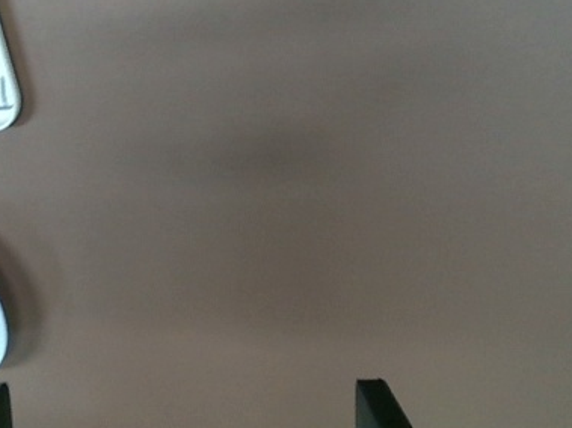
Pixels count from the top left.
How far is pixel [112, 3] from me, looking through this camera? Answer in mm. The depth is 436 millimetres.
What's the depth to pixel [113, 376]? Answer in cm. Its depth is about 63.2 centimetres.
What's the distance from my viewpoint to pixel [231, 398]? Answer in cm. It's 59.8 centimetres away.
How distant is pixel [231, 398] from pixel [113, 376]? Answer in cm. Just about 13.7 centimetres.
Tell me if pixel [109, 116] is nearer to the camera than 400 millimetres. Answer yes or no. No.
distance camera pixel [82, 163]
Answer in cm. Estimated at 51.4 centimetres.
